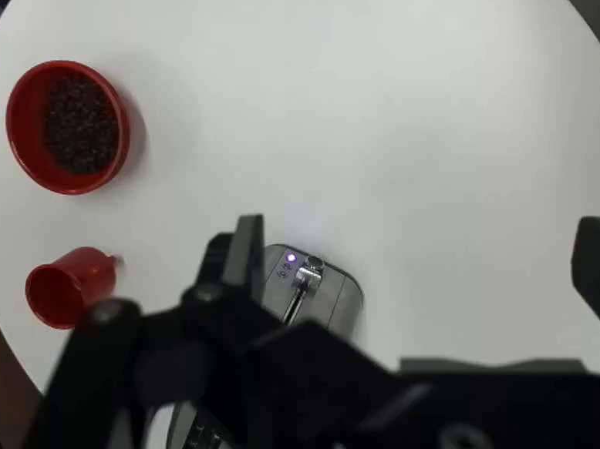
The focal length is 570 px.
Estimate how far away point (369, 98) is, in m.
0.655
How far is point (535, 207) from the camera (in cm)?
63.6
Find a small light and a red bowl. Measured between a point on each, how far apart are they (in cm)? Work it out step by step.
Small light: at (290, 258), depth ≈ 67.6 cm
Red bowl: at (21, 126), depth ≈ 74.1 cm
Difference across the image ≈ 39.0 cm
Depth difference = 74.1 − 67.6 = 6.5 cm
Total distance = √(difference across the image² + depth difference²) = √(39.0² + 6.5²) = 39.5 cm
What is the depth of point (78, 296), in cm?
78.3
